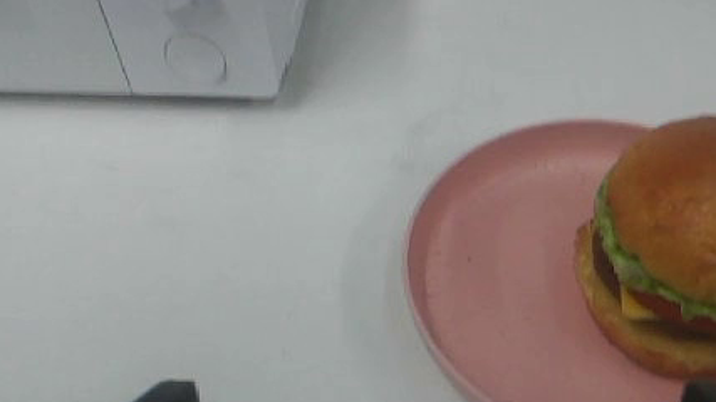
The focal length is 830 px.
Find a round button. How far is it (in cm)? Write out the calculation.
Pixel: (193, 56)
Edges: (166, 59), (225, 59)
Apparent size = 225 - 166 = 59 px
Actual size ≈ 3.6 cm
Depth = focal length * actual size / apparent size = 830 * 3.6 / 59 = 50.6 cm
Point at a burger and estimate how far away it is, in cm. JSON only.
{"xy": [715, 248], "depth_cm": 35.5}
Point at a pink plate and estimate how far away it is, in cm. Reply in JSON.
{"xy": [502, 319], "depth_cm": 43.5}
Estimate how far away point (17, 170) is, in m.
0.512
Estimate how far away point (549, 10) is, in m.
0.617
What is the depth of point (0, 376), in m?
0.421
